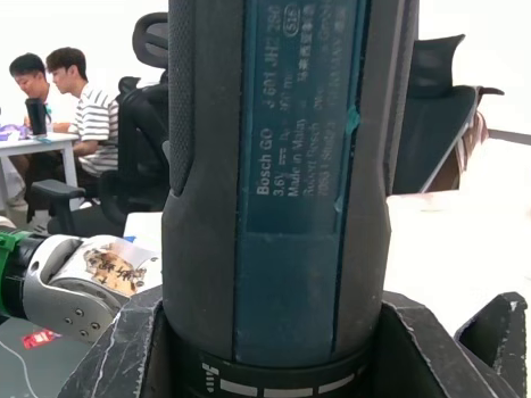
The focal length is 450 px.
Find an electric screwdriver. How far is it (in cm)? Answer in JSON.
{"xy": [290, 79], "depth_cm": 5.8}
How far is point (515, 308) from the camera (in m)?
0.10
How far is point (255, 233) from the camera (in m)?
0.06
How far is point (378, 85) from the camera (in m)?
0.06
